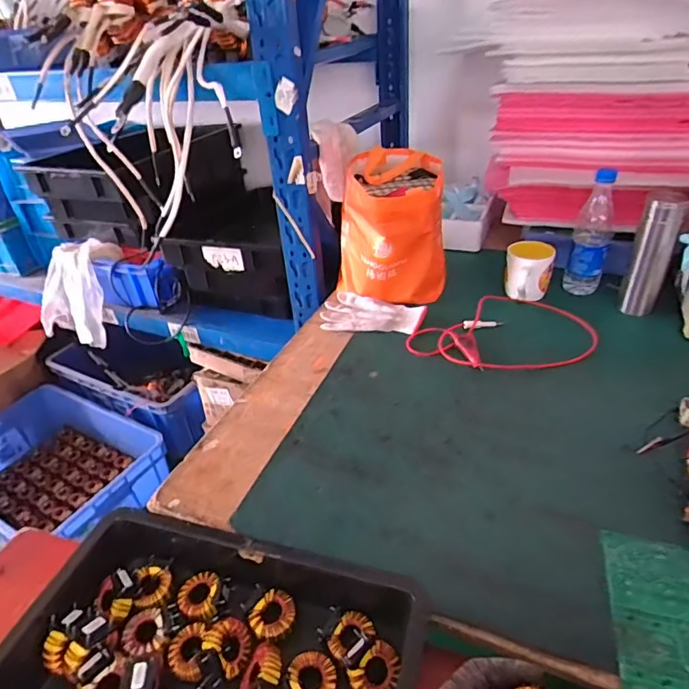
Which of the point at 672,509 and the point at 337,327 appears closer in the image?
the point at 672,509

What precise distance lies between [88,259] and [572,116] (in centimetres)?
122.6

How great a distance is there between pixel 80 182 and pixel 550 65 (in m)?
1.11

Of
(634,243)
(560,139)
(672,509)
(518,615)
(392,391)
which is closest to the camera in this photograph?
(518,615)

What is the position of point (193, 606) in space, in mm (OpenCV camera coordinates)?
(-157, 272, 509)

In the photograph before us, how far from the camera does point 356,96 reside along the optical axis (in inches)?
51.88

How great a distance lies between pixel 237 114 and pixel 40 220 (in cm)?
69.4

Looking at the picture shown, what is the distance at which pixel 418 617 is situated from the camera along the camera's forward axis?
443mm

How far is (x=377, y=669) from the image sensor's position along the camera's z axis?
45.3cm

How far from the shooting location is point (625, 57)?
0.94m

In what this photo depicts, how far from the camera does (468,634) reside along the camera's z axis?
18.18 inches

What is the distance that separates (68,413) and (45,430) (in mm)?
94

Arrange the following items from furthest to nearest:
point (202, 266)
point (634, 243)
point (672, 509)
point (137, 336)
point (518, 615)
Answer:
1. point (137, 336)
2. point (202, 266)
3. point (634, 243)
4. point (672, 509)
5. point (518, 615)

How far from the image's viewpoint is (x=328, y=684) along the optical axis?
443 mm

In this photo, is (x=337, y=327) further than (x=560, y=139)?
No

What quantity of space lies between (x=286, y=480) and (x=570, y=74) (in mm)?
999

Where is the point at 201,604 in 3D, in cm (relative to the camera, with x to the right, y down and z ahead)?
(-14.9, 27.0, 50.8)

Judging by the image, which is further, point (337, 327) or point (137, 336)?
point (137, 336)

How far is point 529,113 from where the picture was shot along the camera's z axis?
1028 millimetres

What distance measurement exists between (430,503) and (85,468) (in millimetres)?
1375

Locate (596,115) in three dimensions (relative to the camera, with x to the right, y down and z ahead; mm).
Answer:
(484, -439, 940)

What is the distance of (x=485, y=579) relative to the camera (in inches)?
19.81

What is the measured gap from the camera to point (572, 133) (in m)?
1.01
